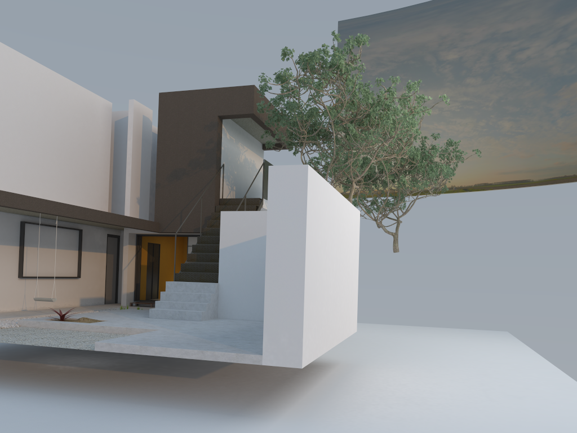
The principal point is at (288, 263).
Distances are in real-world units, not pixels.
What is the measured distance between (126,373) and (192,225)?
219 inches

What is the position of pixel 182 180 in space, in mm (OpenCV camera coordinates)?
(-2802, -2184, 13122)

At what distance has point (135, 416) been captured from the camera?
19.1 ft

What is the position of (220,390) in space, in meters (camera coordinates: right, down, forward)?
(-1.00, 1.85, 7.24)

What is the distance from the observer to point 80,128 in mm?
13115

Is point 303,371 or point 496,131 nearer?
point 303,371

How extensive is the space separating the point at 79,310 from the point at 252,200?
503cm

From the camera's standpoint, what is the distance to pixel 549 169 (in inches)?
760

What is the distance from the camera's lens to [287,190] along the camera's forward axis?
19.2ft

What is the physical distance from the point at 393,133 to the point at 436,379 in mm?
5428

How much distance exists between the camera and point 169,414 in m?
5.94

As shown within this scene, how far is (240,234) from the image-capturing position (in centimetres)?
1031

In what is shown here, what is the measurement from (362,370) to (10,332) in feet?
19.7

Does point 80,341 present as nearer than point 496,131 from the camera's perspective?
Yes

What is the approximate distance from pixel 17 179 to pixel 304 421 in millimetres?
9046

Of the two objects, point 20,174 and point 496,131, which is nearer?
point 20,174

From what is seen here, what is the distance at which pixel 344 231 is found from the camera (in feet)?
26.8

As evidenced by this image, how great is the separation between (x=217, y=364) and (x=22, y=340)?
3346 millimetres

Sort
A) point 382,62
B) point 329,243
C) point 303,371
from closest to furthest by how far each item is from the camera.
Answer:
1. point 329,243
2. point 303,371
3. point 382,62

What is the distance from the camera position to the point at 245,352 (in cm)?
607

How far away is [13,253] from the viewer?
1111cm

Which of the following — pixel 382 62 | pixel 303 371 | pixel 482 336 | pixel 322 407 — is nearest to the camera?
pixel 322 407

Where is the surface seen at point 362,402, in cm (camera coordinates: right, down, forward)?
(101, 190, 678)
